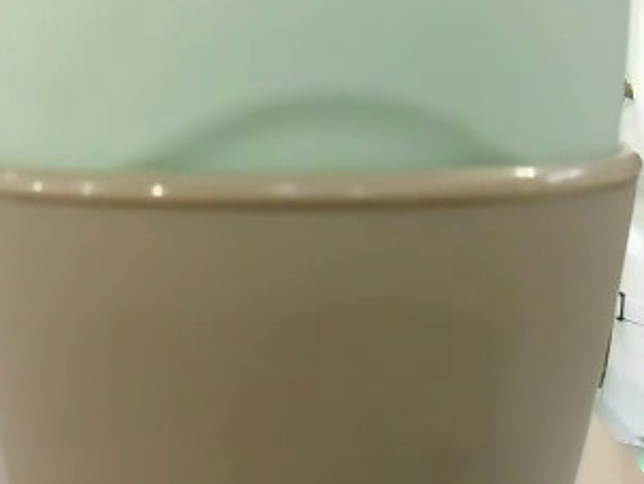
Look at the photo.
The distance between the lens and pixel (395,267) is 58 mm.
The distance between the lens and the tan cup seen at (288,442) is 62 mm.
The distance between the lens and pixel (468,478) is 67 mm.
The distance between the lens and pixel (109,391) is 62 mm.
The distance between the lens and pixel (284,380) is 60 mm.
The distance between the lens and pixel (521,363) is 65 mm.
